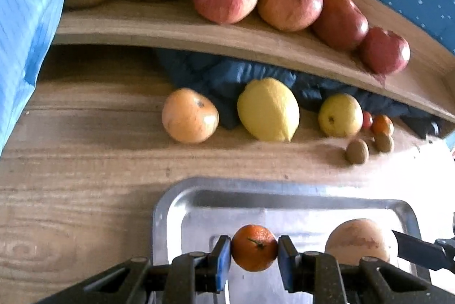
Please report the distance between the lens and the metal tray. [cm] Digits only.
Answer:
20.4
Please report the distance between the lens and the large lemon seen at (268,110). [cm] Digits only.
Answer:
22.8
Please report the distance between the lens and the orange fruit seen at (254,245). [cm] Digits only.
Answer:
13.1
